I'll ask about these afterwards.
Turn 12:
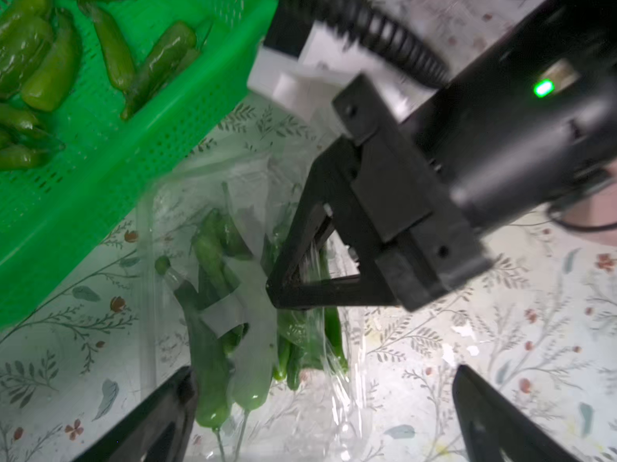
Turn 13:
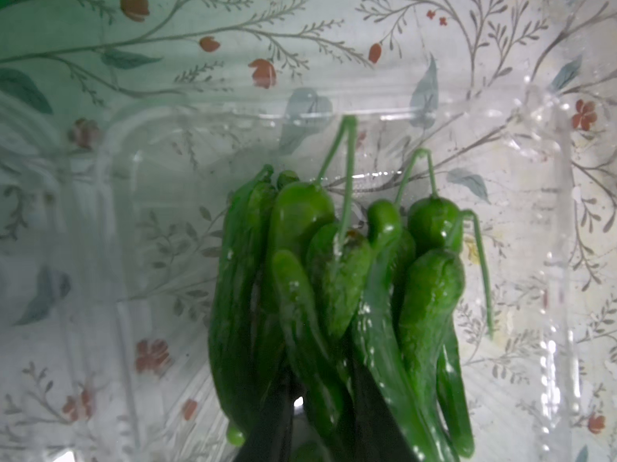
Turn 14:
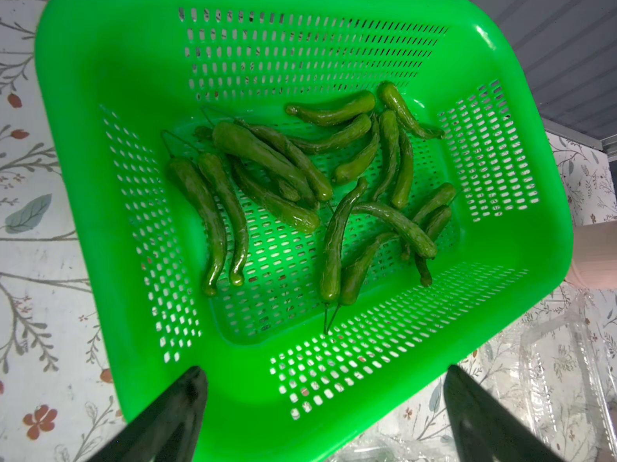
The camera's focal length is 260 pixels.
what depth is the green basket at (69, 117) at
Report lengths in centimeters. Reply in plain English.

Roughly 12.1 centimeters from the viewpoint.

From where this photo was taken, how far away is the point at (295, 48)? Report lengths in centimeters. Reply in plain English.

21.0 centimeters.

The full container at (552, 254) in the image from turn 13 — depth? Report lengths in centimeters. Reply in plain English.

Roughly 13.5 centimeters.

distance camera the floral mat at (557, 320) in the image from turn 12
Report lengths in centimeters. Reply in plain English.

Its depth is about 23.4 centimeters.

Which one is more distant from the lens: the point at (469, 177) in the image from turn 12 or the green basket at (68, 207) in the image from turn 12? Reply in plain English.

The farther one is the green basket at (68, 207) in the image from turn 12.

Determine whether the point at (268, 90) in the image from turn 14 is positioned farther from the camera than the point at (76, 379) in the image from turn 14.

Yes.

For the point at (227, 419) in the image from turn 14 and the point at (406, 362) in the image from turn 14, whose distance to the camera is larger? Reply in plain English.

The point at (406, 362) in the image from turn 14 is the more distant one.

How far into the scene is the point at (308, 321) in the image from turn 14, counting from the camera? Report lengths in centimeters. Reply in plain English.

The camera is 23.5 centimeters from the point at (308, 321) in the image from turn 14.

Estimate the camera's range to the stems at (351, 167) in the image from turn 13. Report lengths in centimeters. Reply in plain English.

Roughly 12.3 centimeters.

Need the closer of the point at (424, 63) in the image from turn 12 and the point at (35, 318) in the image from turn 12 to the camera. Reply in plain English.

Going with the point at (424, 63) in the image from turn 12.

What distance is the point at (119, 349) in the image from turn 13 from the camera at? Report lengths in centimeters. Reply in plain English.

12.1 centimeters or so.

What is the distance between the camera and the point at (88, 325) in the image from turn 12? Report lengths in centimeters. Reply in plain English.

Looks like 22.2 centimeters.

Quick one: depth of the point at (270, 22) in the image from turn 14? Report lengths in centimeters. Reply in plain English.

18.6 centimeters.

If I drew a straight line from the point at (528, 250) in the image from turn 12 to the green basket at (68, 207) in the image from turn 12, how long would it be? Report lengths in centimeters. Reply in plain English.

I get 35.5 centimeters.

